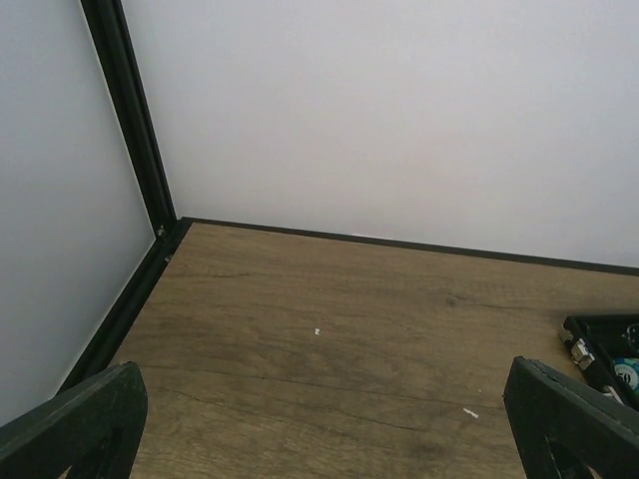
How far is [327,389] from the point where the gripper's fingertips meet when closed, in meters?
0.333

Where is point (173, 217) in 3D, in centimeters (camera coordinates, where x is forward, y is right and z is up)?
(62.2, -24.0, 4.1)

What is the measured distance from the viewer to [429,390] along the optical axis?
1.343ft

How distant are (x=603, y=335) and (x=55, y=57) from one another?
65.7 cm

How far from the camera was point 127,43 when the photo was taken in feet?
1.485

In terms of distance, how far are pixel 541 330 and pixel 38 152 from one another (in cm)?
58.8

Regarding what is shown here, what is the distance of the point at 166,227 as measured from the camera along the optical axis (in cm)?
62.1

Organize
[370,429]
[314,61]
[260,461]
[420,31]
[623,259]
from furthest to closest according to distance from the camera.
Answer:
[623,259]
[314,61]
[420,31]
[370,429]
[260,461]

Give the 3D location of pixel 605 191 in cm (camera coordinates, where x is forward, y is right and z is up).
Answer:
(50.7, 37.0, 6.8)

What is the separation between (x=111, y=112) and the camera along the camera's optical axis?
48.5 centimetres

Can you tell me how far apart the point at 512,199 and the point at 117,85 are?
53.1 cm

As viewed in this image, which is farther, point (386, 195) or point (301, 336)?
point (386, 195)

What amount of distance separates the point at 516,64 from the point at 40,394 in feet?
2.056

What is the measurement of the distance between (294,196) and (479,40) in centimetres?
30.4

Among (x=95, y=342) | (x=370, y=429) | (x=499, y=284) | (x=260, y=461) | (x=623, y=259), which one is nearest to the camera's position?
(x=260, y=461)

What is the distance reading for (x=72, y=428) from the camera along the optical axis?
0.226 ft

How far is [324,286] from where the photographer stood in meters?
0.511

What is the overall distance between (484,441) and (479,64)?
0.392 m

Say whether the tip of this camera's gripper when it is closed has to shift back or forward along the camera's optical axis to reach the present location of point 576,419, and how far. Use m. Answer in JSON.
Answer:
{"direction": "back", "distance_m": 0.026}

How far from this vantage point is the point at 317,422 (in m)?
0.380

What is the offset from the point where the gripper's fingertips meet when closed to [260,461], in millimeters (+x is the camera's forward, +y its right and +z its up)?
(256, -58, -163)

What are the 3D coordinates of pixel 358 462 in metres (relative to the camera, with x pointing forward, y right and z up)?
(0.355, 0.032, -0.201)

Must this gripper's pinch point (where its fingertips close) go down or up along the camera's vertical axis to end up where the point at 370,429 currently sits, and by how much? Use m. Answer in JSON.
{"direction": "down", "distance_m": 0.146}

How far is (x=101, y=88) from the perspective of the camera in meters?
0.461

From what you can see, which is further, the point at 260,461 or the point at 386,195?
the point at 386,195

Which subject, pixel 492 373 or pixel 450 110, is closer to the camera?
pixel 492 373

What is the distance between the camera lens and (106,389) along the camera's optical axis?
0.079 metres
